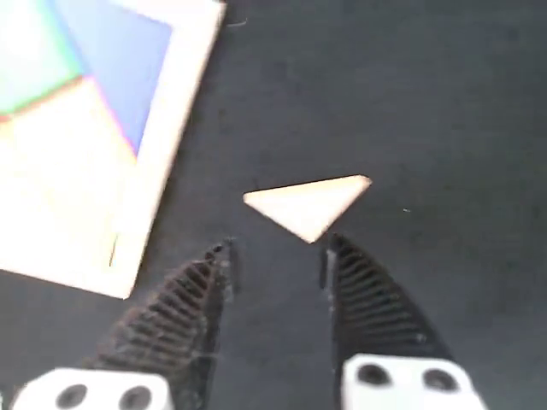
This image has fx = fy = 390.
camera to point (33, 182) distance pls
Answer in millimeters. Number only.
154
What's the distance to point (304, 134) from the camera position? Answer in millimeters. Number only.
155
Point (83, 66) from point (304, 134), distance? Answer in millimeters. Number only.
85
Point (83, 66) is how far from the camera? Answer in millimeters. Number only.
139
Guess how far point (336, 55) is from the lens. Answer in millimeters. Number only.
145
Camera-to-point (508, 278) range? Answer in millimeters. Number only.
189
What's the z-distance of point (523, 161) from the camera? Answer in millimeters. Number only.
167
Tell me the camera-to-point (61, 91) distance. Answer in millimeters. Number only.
142
